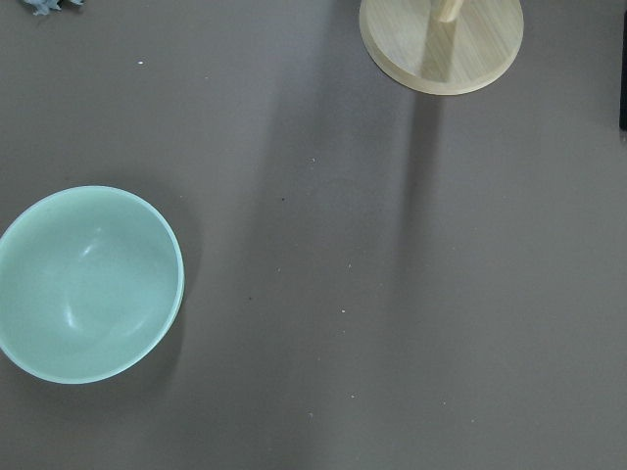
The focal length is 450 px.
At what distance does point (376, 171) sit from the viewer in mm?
391

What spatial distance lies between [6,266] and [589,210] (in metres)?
0.459

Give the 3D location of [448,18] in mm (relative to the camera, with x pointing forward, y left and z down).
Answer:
(411, -121, -196)

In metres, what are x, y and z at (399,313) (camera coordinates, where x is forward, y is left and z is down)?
(0.363, -0.068, 0.064)

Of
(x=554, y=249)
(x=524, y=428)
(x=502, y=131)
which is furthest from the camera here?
(x=502, y=131)

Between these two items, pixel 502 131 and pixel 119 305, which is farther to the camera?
pixel 502 131

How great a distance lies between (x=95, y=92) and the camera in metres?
0.405

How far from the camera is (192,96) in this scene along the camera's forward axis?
0.405 metres

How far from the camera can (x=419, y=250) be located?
1.232 feet

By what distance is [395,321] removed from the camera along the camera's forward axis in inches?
14.24

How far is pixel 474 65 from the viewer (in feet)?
1.331

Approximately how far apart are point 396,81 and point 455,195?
0.385 ft

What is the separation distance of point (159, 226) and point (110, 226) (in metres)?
0.052

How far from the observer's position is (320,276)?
0.369 m

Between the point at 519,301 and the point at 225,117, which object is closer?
the point at 519,301

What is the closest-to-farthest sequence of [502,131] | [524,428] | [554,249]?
[524,428] → [554,249] → [502,131]

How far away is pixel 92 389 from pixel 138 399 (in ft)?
0.120

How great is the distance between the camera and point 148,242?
0.353 metres

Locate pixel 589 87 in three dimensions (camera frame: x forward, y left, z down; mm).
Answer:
(412, -251, -133)

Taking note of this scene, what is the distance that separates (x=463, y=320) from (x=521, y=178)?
13.4cm

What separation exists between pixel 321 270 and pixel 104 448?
0.211 metres

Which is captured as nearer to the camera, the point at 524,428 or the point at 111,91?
the point at 524,428

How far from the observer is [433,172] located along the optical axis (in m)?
0.391
